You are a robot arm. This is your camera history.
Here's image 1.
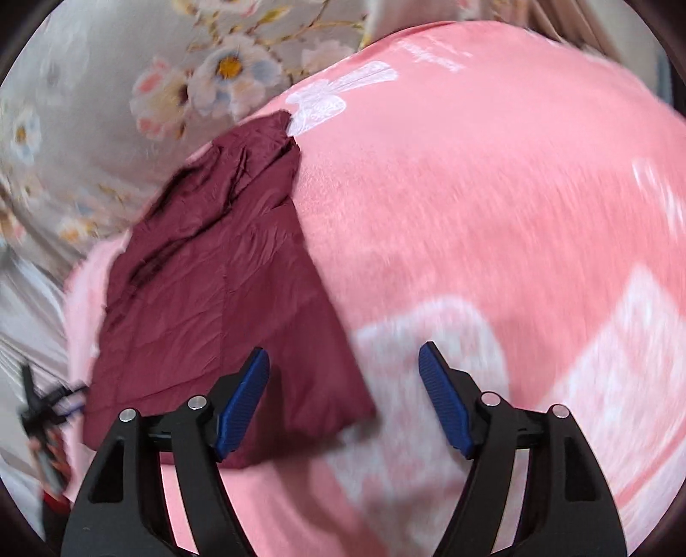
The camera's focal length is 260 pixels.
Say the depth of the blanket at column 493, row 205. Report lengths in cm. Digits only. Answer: 13.8
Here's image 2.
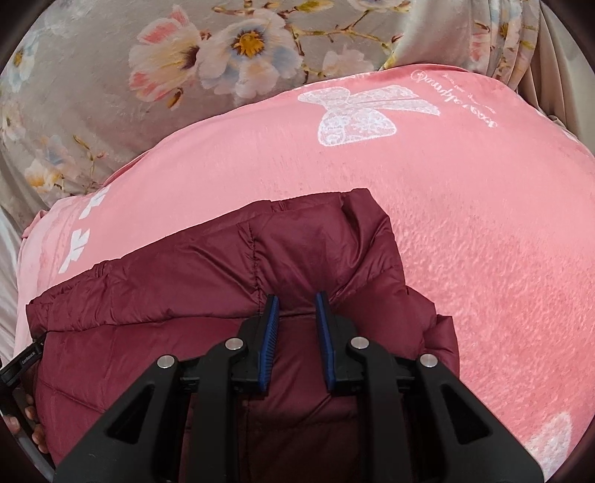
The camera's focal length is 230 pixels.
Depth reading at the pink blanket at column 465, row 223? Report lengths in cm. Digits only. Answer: 14.3
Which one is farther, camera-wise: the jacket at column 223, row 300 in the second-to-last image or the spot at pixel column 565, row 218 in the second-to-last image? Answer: jacket at column 223, row 300 in the second-to-last image
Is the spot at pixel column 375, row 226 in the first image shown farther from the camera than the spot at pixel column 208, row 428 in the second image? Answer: Yes
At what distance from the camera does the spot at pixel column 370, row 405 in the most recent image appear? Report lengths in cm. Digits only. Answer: 4.8
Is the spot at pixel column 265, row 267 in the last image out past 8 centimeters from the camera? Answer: Yes
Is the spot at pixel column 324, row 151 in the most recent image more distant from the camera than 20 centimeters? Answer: Yes
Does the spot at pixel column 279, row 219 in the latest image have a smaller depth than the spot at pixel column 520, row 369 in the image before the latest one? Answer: No
